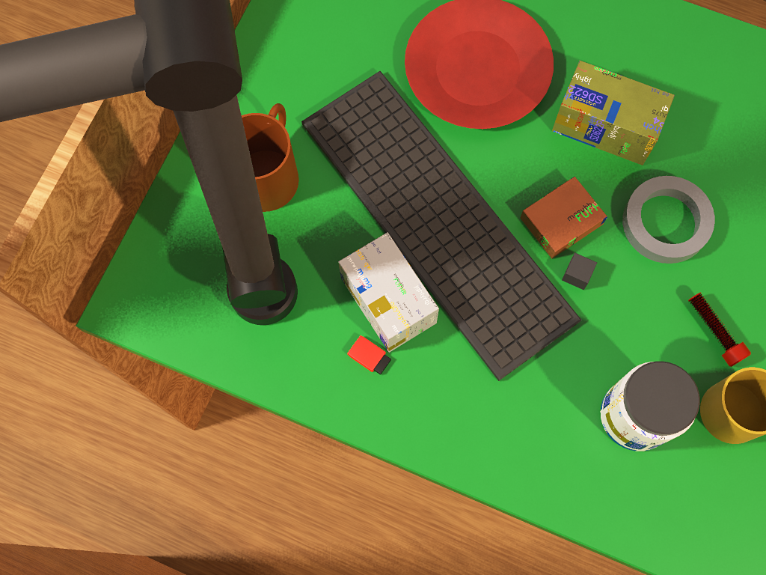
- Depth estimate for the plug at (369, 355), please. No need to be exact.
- I'd estimate 1.19 meters.
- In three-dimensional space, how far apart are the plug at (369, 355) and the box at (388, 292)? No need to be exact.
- That's roughly 0.09 meters.
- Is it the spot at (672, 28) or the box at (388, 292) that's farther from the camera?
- the spot at (672, 28)
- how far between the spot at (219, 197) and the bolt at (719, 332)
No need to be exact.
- Around 0.66 meters.
